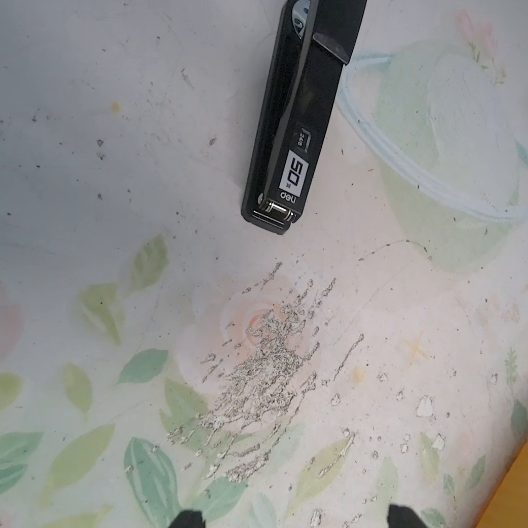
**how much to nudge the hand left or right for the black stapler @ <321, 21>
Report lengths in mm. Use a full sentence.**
I need to move sideways to line up with the black stapler @ <321, 21>, and the move is 13 millimeters right.

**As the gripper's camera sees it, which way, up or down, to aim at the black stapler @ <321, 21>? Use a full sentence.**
Per the wrist feed, pointing the jaws at the black stapler @ <321, 21> needs a move up.

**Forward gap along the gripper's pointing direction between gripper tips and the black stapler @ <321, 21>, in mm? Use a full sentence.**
Depth-wise, along the approach, the black stapler @ <321, 21> lies in front of the fingers by 162 millimeters.

